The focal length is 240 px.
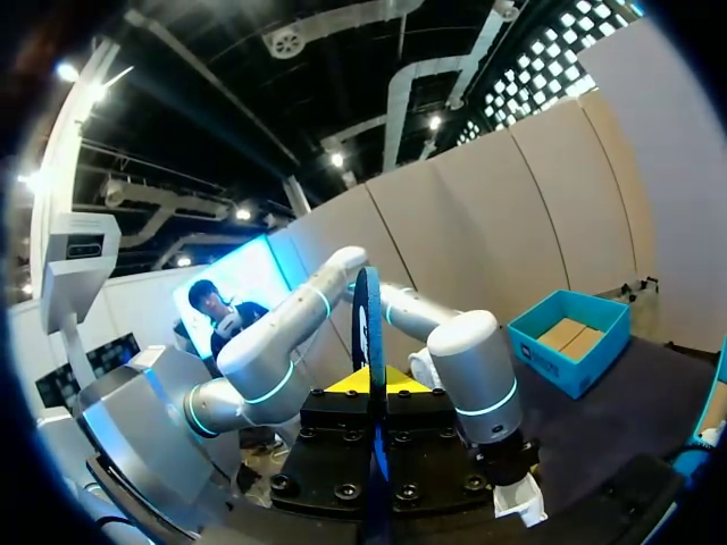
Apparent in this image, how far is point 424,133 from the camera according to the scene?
4.793 meters

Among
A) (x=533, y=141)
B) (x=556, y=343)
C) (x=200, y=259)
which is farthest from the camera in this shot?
(x=200, y=259)

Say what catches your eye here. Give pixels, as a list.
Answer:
- dark insole (370, 312)

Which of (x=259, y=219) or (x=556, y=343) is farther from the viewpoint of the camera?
(x=259, y=219)

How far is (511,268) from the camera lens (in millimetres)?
1907

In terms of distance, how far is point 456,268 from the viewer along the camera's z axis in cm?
198.0

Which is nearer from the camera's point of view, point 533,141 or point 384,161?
point 533,141

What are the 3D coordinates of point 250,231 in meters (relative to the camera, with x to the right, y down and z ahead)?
(-3.246, -1.209, 5.308)

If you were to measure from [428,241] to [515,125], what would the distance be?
1379mm

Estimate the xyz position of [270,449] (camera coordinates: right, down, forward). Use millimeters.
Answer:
(-1159, 1813, 1878)

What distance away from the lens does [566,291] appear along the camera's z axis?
724mm

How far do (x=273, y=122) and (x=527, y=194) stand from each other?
13.811 feet

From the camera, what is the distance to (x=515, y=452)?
0.829ft

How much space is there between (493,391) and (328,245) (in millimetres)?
1891

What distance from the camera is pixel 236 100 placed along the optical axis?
2464mm

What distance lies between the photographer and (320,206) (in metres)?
1.947

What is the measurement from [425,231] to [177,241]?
18.735 ft

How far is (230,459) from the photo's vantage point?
37.1cm
